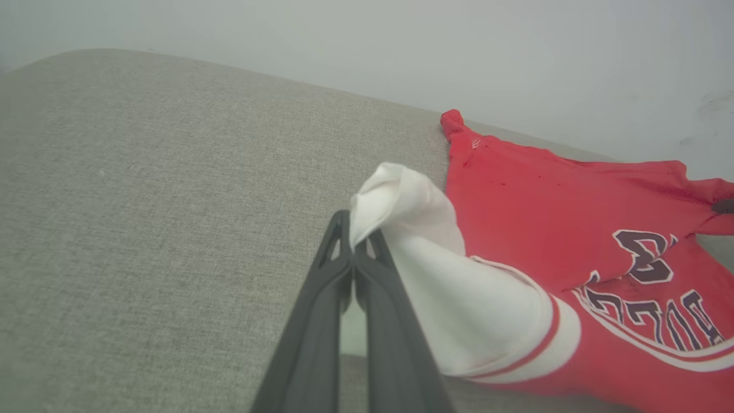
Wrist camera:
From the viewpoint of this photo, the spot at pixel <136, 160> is 21.4 cm away.
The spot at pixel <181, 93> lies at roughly 30.1 cm from the camera.
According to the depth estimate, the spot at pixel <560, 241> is 24.9 cm from the camera.
